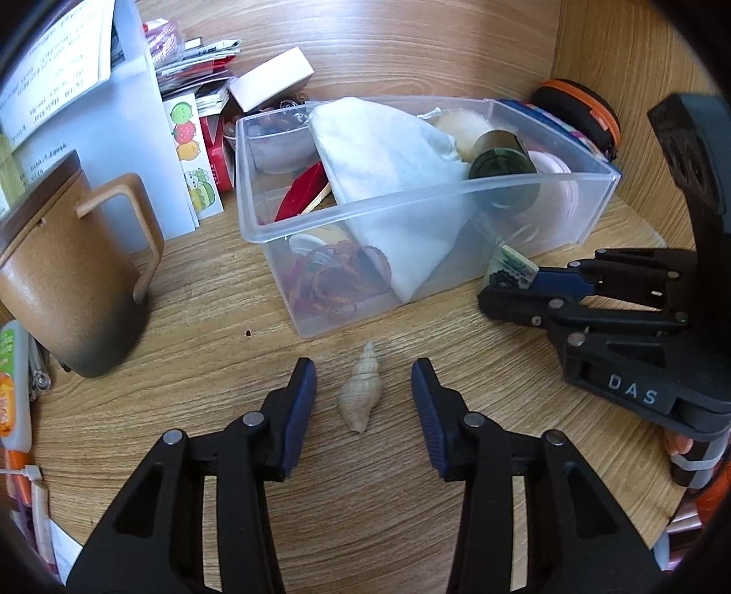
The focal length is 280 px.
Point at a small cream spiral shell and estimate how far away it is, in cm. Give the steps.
Location: (360, 393)
Edge pixels: (347, 379), (382, 395)
Span in the image = sqrt((382 - 347)^2 + (395 - 379)^2) = 38 px
Real span: about 1.6 cm
Distance = focal length * real span / span in the image = 280 * 1.6 / 38 = 11.8 cm
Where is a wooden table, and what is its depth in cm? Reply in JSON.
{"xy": [410, 525], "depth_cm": 8.4}
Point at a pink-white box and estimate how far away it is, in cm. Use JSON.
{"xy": [274, 77], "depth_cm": 17.7}
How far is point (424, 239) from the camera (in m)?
0.111
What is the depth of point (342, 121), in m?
0.113
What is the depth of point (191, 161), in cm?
16.5
